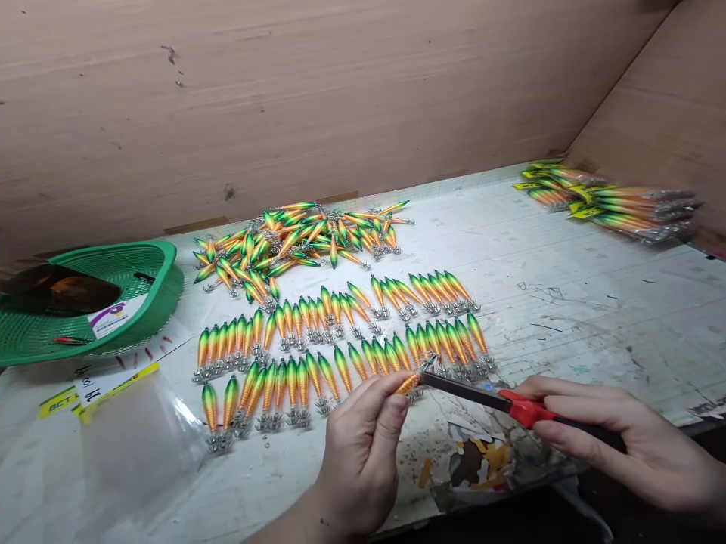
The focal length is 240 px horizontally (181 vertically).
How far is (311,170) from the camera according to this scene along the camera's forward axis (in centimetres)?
42.6

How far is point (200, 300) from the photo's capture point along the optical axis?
43.7 centimetres

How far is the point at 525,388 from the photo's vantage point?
0.656 feet

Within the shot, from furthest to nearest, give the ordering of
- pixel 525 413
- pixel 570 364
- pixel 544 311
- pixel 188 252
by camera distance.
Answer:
pixel 188 252
pixel 544 311
pixel 570 364
pixel 525 413

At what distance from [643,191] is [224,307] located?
750 mm

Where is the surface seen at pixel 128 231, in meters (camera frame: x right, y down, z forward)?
(-0.445, -0.102, 0.446)

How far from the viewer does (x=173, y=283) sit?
16.42 inches

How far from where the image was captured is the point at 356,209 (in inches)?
20.89

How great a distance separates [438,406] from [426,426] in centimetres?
3.1

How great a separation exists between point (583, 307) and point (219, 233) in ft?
2.183

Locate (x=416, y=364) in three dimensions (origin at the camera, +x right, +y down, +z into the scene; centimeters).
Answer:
(7.2, 16.4, 31.9)

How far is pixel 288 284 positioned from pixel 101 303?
36.8 cm

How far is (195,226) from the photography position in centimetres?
46.8

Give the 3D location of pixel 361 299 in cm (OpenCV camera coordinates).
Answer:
(-0.2, 6.1, 39.1)

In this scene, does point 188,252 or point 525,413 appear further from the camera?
point 188,252

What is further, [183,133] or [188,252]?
[188,252]

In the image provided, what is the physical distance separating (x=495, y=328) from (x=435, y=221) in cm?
30.2

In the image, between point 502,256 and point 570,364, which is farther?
point 502,256

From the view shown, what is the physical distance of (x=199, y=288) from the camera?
45.3cm

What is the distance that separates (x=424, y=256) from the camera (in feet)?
1.478

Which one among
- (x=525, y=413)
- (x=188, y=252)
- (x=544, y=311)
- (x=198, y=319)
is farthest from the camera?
(x=188, y=252)

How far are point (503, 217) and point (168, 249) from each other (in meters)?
0.656

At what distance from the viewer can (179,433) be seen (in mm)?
294
